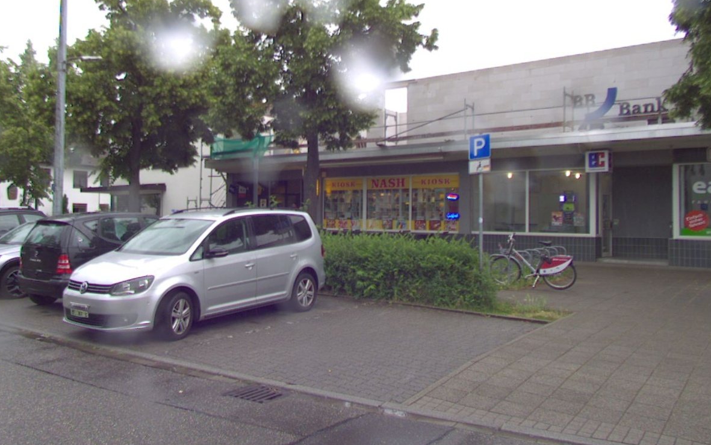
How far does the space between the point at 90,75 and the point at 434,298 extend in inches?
589

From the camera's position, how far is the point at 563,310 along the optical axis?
10.1m

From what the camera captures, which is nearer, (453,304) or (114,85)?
(453,304)

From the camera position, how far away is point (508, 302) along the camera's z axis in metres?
10.4

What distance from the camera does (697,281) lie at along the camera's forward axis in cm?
1487

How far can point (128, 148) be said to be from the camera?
23171 mm

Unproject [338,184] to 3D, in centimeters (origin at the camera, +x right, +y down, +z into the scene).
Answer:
(-72, -153, 2471)

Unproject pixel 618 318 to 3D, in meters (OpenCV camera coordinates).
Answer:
(3.82, 1.36, 9.42)

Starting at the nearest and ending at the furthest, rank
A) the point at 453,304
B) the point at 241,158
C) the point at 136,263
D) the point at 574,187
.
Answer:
the point at 136,263 < the point at 453,304 < the point at 574,187 < the point at 241,158

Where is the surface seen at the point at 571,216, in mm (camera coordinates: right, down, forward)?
(6756, -222, 19955)

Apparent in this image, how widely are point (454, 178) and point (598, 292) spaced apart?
9831mm

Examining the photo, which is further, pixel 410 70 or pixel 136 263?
pixel 410 70

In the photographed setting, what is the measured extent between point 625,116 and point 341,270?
11.4 meters

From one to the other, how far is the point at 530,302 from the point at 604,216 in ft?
34.7

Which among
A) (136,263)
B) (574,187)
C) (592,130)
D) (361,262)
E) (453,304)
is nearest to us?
(136,263)

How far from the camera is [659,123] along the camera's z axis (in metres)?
17.1

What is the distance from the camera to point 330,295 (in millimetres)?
11319

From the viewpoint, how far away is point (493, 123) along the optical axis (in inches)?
816

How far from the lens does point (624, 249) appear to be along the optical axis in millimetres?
20370

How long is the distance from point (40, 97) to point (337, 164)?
37.7 feet

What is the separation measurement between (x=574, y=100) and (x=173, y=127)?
14.4 meters

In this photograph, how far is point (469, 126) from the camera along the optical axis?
21172 millimetres

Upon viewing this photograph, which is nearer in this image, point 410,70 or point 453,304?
point 453,304
